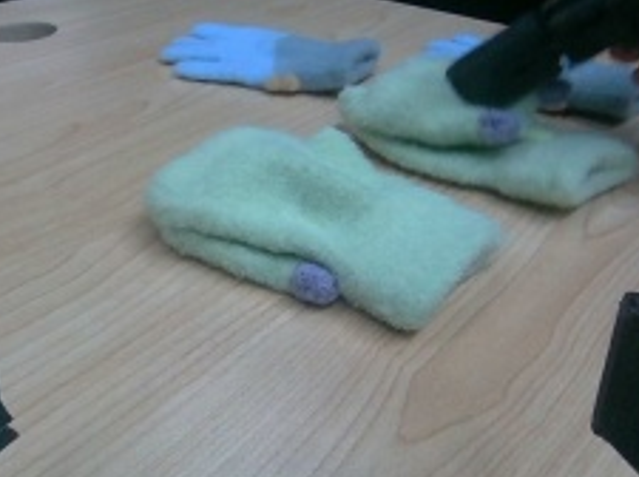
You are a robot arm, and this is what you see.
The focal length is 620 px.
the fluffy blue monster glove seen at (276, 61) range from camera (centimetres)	35.3
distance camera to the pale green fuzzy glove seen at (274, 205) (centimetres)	21.1
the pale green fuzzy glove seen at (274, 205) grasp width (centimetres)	10.7
